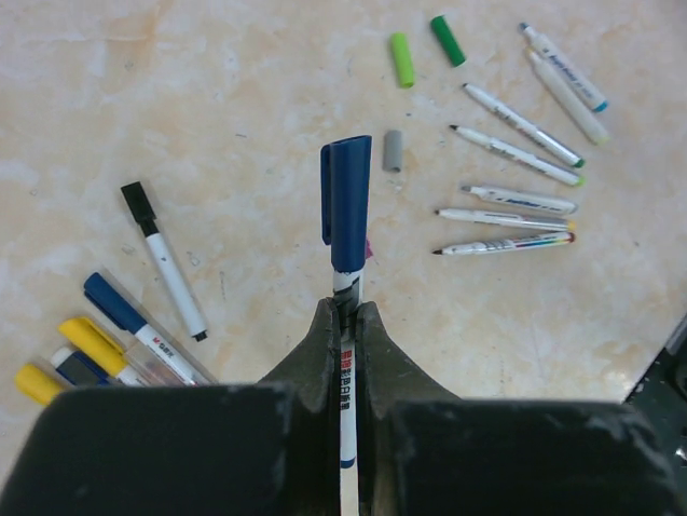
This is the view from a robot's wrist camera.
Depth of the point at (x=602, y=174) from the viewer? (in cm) Somewhere near 38.6cm.
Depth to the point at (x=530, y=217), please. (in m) About 0.345m.
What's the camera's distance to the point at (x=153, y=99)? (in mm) Somewhere near 277mm.
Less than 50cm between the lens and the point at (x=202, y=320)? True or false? true
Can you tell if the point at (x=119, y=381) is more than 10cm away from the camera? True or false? true
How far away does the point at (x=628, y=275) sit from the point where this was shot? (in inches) Approximately 14.9in.
